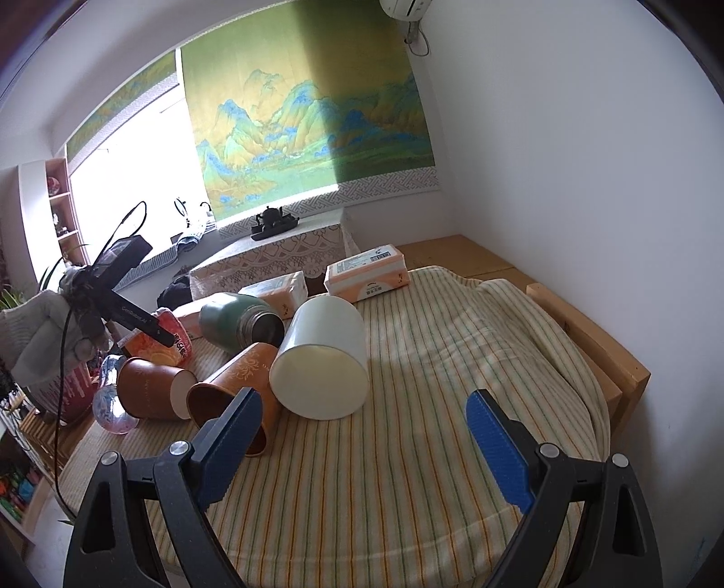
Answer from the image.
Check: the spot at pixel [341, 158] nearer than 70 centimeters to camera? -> No
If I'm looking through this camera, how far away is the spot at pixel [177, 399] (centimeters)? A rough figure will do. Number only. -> 22
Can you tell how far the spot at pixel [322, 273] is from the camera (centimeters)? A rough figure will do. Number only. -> 112
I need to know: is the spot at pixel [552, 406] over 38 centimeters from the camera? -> No
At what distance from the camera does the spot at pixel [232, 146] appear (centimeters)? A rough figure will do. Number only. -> 141
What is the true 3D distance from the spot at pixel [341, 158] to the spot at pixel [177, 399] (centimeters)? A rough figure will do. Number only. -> 165
